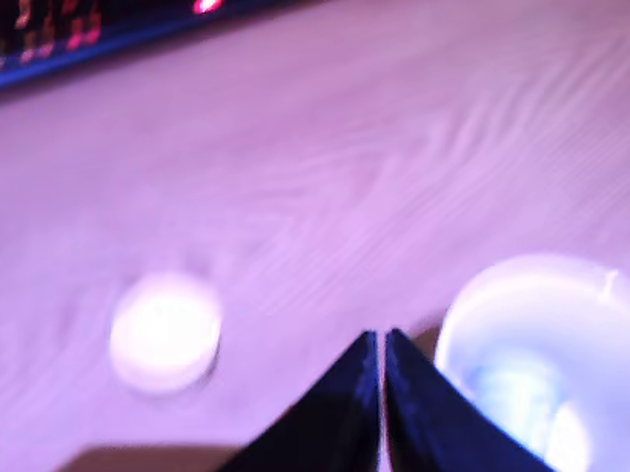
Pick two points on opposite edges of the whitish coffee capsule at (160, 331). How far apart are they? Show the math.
True size ≈ 3.7 cm
Opposite edges: (111, 326), (218, 339)
Apparent size = √((218 − 111)² + (339 − 326)²) = 108 px
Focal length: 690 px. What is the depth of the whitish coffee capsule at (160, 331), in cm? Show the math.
Depth = focal length × true size / apparent size = 690 × 3.7 / 108 = 23.6 cm
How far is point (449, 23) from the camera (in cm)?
43.8
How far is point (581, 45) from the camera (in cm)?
43.9
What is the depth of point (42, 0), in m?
0.35
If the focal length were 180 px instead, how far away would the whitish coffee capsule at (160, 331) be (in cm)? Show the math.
Depth = focal length × true size / apparent size = 180 × 3.7 / 108 = 6.2 cm
